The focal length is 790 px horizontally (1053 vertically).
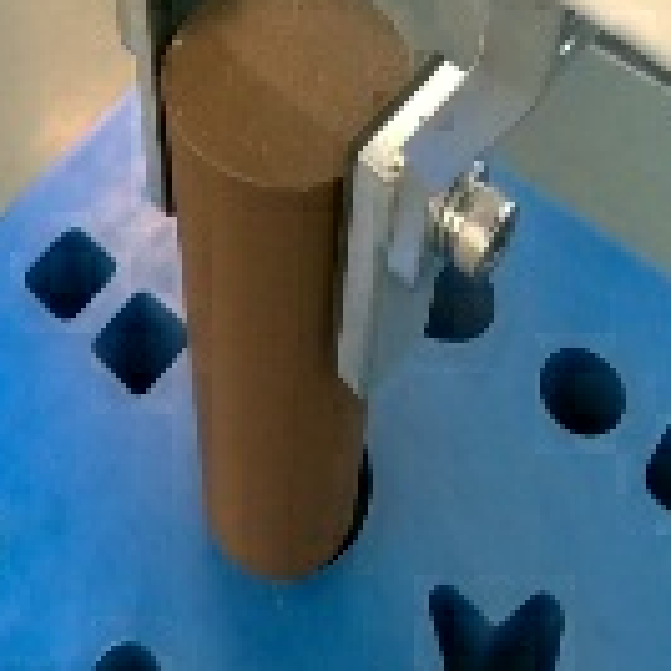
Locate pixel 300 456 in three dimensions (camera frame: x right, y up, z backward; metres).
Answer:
(-0.007, -0.018, -0.155)

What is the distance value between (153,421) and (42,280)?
0.062m

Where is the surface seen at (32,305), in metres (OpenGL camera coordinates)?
(-0.093, 0.007, -0.233)

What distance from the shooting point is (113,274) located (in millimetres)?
246

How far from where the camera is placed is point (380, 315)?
5.02 inches

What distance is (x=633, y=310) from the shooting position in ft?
0.782

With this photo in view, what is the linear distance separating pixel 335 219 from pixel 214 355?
1.32 inches

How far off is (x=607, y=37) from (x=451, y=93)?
0.951 feet

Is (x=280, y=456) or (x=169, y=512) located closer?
(x=280, y=456)

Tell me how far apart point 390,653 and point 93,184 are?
0.496 ft

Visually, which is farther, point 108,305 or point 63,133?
point 63,133

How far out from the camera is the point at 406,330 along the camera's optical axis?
135 mm

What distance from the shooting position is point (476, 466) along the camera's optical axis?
8.36 inches

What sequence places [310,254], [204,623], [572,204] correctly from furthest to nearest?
1. [572,204]
2. [204,623]
3. [310,254]

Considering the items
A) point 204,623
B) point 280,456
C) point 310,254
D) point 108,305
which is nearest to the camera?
point 310,254

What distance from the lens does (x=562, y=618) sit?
0.193 meters

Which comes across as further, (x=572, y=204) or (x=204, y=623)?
(x=572, y=204)

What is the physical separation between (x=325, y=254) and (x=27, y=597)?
114 millimetres

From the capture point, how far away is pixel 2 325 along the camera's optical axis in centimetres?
22.9

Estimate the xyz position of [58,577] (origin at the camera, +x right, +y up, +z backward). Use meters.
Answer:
(-0.071, -0.046, -0.191)

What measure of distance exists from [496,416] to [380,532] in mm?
42

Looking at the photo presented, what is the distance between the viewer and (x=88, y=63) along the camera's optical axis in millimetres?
368

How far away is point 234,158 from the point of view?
11.8cm
